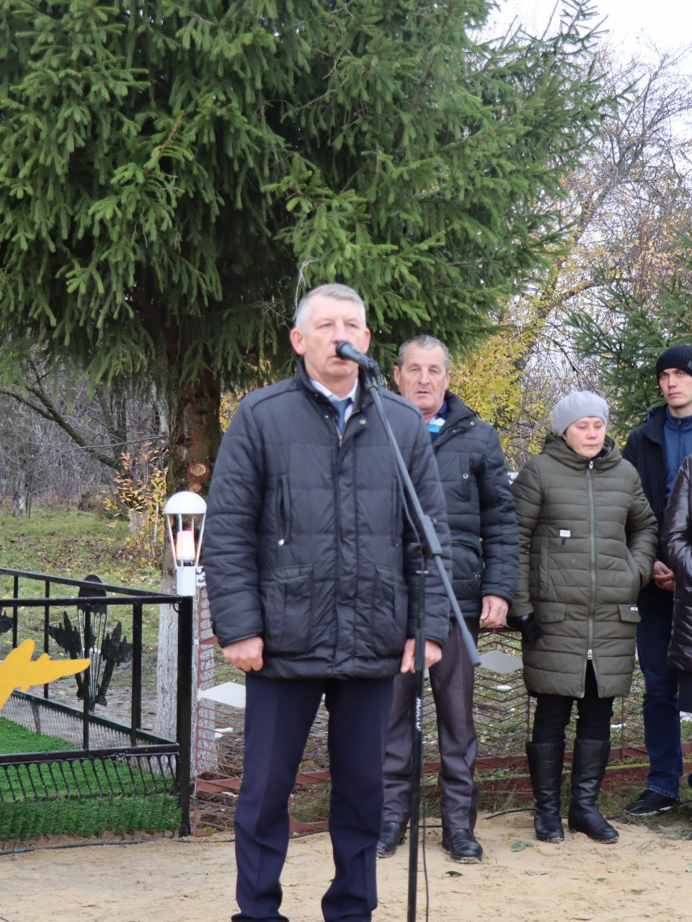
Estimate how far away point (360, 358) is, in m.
3.09
